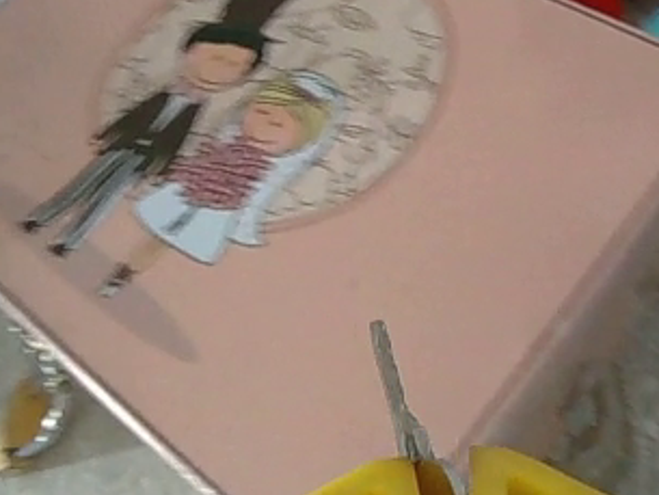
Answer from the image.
> What's the distance to point (137, 11) from the camera position? Answer in a sentence.
The depth of point (137, 11) is 30.2 cm.
> How far from the camera would you say point (158, 102) is? Answer in a sentence.
The distance from the camera to point (158, 102) comes out to 27.7 cm.
> please estimate depth for point (72, 117)
Answer in a sentence.
Point (72, 117) is at a depth of 28.3 cm.
> What's the camera depth reading for point (428, 344)? Answer in a sentence.
From the viewpoint of this photo, point (428, 344) is 21.3 cm away.
> Need depth of point (558, 305) from the camera. Answer in a sentence.
Point (558, 305) sits 20.9 cm from the camera.
> Depth to point (379, 68), please. Answer in a sentence.
From the viewpoint of this photo, point (379, 68) is 26.1 cm away.
> Distance of point (418, 202) from the lens? Answer in a sentence.
The range from the camera to point (418, 202) is 23.4 cm.
